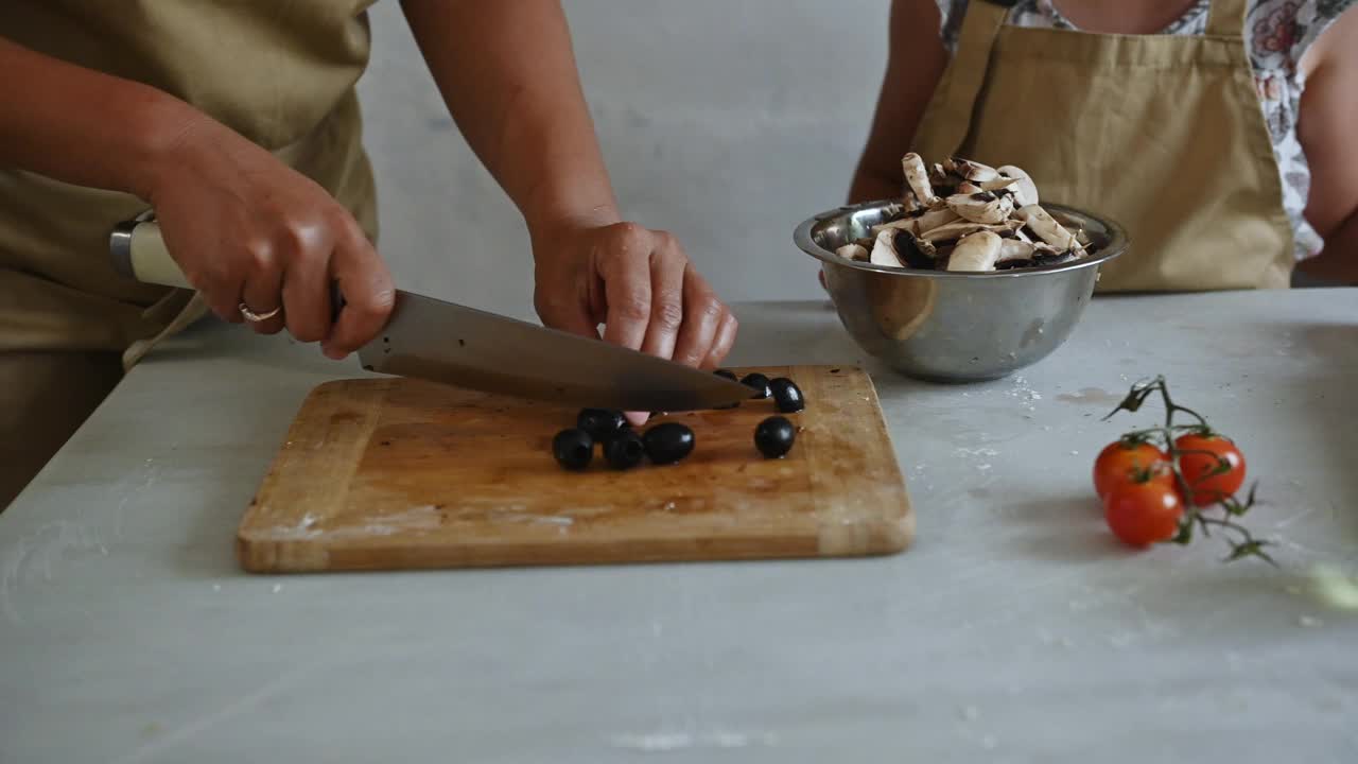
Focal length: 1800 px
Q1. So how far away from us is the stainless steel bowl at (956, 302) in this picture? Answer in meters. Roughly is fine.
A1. That's 0.97 m.

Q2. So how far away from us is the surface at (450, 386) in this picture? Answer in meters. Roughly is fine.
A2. That's 1.01 m.

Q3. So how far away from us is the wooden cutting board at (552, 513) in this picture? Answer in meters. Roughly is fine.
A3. That's 0.86 m.

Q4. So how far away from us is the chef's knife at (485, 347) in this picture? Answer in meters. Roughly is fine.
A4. That's 0.96 m.

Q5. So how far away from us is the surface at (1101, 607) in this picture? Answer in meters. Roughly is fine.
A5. That's 0.80 m.

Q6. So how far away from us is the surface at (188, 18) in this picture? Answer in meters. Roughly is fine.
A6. That's 1.03 m.

